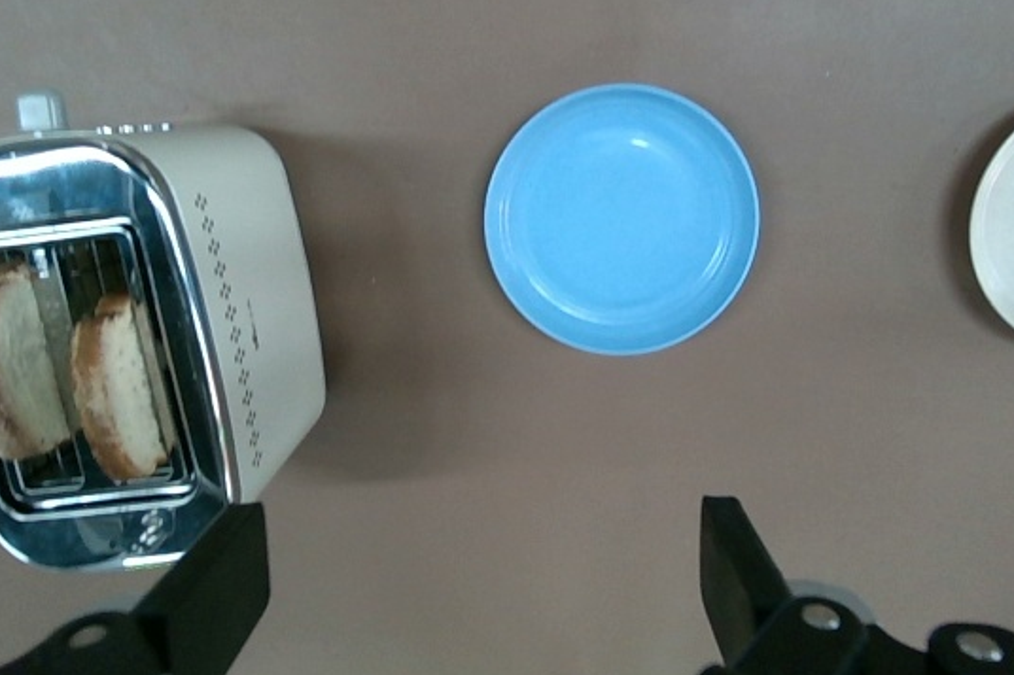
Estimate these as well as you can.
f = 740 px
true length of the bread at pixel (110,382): 8.9 centimetres.
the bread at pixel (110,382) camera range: 36.9 centimetres.
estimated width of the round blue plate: 19.9 centimetres.
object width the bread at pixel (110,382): 3.8 centimetres.
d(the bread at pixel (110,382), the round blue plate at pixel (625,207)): 34.7 centimetres.
